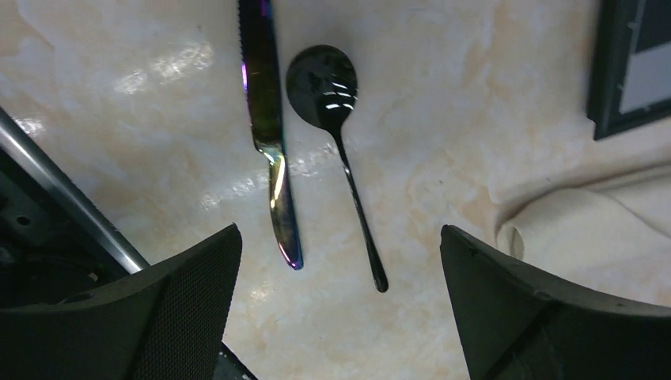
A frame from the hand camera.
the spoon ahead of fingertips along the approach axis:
73mm.
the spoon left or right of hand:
Left.
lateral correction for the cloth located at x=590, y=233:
Right 193mm.
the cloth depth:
262mm.
